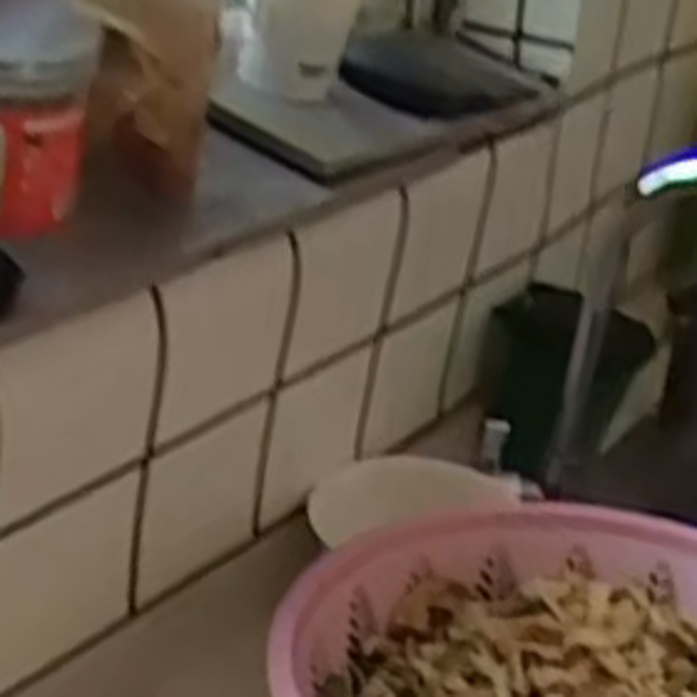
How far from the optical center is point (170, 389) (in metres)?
0.67

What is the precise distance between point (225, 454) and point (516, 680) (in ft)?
0.61

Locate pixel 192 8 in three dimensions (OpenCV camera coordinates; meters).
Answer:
(-0.069, -0.151, 0.643)

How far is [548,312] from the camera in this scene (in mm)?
958

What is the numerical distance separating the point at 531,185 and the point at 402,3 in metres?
0.15

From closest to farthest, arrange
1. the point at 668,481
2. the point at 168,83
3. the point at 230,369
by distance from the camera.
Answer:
the point at 168,83 < the point at 230,369 < the point at 668,481

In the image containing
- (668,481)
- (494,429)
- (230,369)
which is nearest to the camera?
(230,369)

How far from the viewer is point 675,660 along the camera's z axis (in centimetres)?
71.7

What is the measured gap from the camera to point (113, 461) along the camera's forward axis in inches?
26.28

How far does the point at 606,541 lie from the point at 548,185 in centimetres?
26.7

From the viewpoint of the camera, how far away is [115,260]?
0.62 m

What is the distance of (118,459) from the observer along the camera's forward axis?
2.188ft

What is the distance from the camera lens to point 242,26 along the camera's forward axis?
759 millimetres

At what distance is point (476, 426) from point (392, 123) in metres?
0.21

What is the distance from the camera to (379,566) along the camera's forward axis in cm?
72.0

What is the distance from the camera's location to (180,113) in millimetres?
657

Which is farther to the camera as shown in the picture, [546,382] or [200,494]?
[546,382]

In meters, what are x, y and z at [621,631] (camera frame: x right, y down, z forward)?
(0.141, 0.147, 0.728)

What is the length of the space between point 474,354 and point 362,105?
8.39 inches

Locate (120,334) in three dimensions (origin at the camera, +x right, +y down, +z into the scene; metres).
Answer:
(-0.101, -0.006, 0.636)

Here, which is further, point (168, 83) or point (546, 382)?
point (546, 382)

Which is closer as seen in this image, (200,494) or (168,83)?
(168,83)

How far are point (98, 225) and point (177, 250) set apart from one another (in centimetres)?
4.4
